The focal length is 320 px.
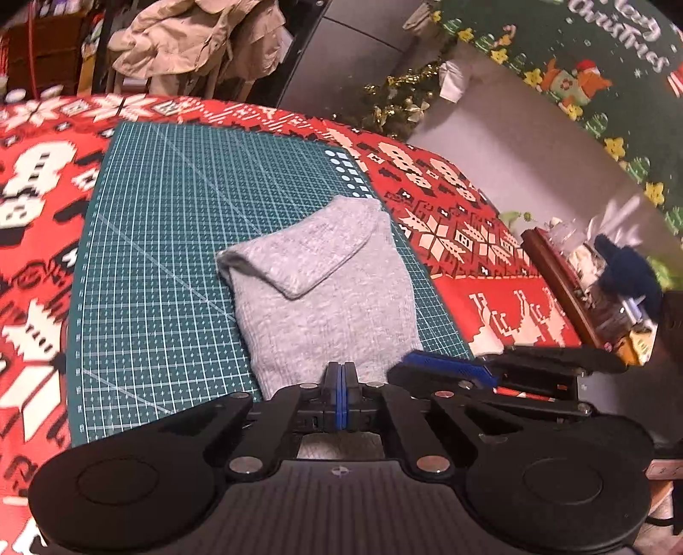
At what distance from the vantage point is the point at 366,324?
0.598 ft

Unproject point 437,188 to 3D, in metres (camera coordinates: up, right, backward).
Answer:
(0.180, 0.157, -0.480)

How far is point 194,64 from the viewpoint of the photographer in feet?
2.14

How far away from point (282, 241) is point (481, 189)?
1.25m

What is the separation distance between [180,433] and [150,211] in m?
0.20

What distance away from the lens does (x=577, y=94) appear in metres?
0.63

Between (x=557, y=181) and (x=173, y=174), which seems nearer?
(x=173, y=174)

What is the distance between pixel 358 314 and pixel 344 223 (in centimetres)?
7.3

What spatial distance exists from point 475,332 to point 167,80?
5.483ft

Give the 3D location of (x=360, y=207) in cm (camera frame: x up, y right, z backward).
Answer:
(7.1, 1.5, -24.1)

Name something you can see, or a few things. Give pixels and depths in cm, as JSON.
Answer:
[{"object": "green mat", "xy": [171, 239], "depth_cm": 20.0}]

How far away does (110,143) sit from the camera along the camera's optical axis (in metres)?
0.22

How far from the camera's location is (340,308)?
7.14 inches

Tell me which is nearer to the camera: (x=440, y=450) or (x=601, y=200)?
(x=440, y=450)

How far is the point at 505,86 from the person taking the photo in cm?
95.7

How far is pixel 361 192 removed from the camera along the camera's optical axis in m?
0.35

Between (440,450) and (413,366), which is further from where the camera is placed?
(413,366)

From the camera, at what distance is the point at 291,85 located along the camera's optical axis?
133.2 cm
